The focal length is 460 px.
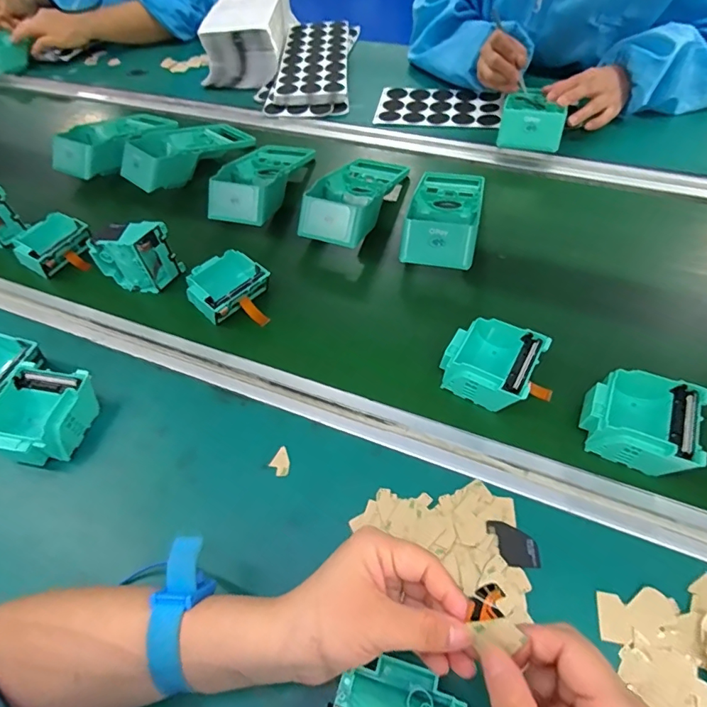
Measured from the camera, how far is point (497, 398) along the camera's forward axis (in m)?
0.399

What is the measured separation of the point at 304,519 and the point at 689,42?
2.466 feet

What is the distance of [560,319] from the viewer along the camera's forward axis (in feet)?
1.632

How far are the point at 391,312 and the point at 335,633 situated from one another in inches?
13.70

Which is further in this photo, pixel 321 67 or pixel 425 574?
pixel 321 67

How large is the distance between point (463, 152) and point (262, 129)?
32.5 centimetres

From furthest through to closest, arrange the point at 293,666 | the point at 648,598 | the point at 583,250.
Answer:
the point at 583,250, the point at 648,598, the point at 293,666

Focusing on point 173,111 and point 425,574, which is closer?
point 425,574

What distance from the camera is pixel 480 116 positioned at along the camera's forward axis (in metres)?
0.692

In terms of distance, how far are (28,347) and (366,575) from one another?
39.4 centimetres

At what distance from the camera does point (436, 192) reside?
1.908 ft

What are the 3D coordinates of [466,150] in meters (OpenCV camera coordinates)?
(0.161, -0.288, 0.658)

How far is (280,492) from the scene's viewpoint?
1.265ft

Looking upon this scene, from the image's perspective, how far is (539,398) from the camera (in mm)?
427

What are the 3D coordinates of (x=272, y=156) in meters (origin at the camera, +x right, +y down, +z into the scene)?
(-0.116, -0.283, 0.666)

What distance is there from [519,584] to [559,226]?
425mm

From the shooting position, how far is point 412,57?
790mm

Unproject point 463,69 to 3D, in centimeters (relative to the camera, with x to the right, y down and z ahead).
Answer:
(16.5, -42.8, 69.9)

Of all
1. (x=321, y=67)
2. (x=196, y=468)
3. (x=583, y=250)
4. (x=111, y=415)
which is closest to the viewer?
(x=196, y=468)

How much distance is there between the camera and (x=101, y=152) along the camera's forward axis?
65.9cm

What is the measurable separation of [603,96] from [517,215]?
8.70 inches

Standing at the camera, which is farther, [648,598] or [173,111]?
[173,111]

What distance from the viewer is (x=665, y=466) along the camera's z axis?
357 mm
